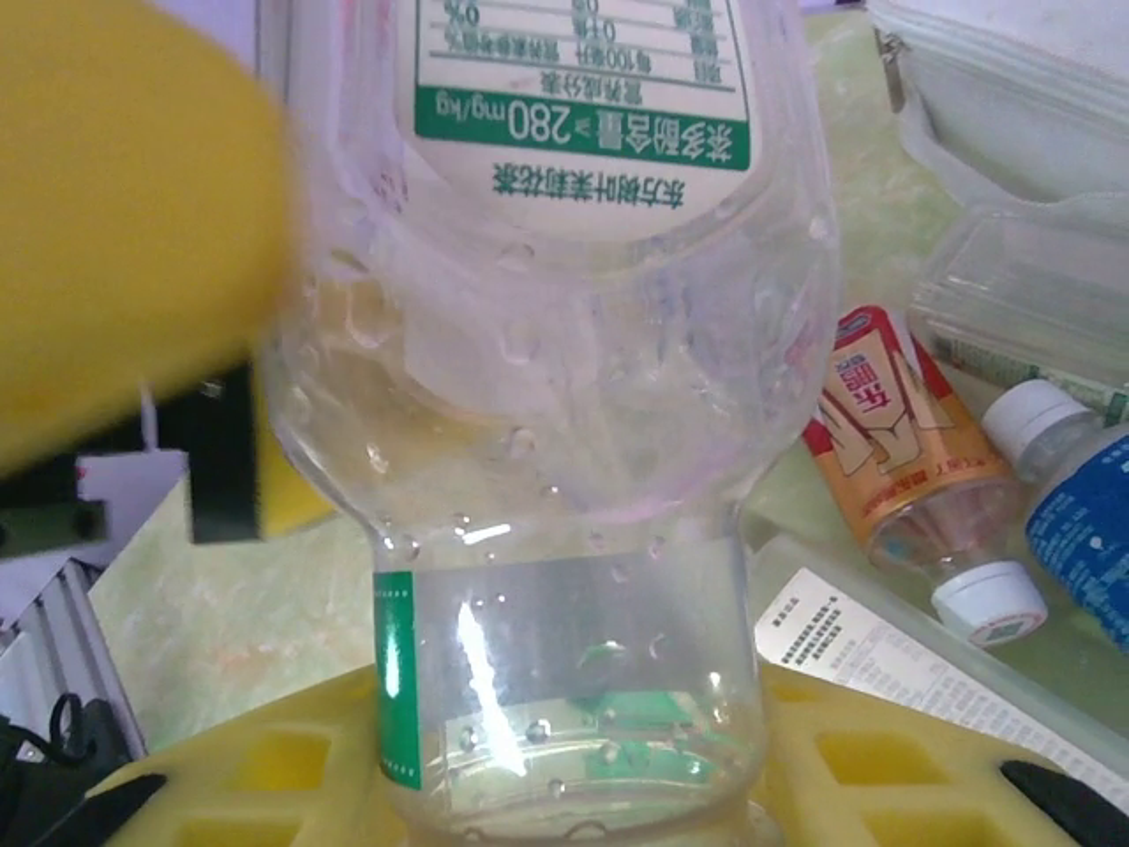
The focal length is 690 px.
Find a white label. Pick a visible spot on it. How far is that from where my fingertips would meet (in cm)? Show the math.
Where the fingertips would meet: at (582, 693), depth ≈ 9.3 cm
White label: at (597, 115), depth ≈ 6.6 cm
Forward = object depth − fingertip depth = 6.6 − 9.3 = -2.7 cm
Right of the fingertips ≈ 0.1 cm
Down from the fingertips ≈ -6.6 cm
Total distance = √(forward² + right² + down²) = √((-2.7)² + 0.1² + (-6.6)²) = 7.1 cm
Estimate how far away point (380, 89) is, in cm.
6.3
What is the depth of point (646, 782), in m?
0.061
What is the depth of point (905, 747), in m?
0.068
